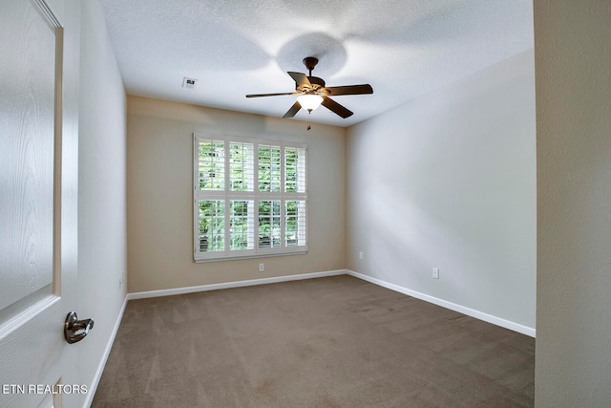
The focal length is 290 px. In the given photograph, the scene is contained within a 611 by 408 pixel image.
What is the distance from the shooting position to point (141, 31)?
8.20 feet

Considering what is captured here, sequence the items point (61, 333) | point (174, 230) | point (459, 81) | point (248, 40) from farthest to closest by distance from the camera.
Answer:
point (174, 230) > point (459, 81) > point (248, 40) > point (61, 333)

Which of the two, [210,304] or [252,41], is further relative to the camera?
[210,304]

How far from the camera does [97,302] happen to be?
2084mm

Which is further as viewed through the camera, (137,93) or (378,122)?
(378,122)

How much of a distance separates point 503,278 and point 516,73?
2058mm

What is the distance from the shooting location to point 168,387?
203cm

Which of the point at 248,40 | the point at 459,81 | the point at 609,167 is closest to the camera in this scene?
the point at 609,167

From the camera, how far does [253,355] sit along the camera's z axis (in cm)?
245

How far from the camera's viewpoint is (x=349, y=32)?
2.54m

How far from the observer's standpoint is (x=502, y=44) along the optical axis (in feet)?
8.89

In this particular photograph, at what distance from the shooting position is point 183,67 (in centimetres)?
314

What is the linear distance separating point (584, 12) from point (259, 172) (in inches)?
162

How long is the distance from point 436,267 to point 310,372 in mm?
2271

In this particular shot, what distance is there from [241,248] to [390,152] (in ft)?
8.98

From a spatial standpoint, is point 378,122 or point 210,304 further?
point 378,122

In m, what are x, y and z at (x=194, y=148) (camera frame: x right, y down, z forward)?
(-1.62, -0.81, 4.30)

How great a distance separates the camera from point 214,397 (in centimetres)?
193

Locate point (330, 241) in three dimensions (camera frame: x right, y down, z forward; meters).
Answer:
(0.46, 0.68, 5.39)

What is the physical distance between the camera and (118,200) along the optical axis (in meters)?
3.18

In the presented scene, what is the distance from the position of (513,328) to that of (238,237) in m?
3.58

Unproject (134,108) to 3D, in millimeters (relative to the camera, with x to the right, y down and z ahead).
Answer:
(-2311, -1288, 3967)

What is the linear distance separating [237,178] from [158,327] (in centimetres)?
230
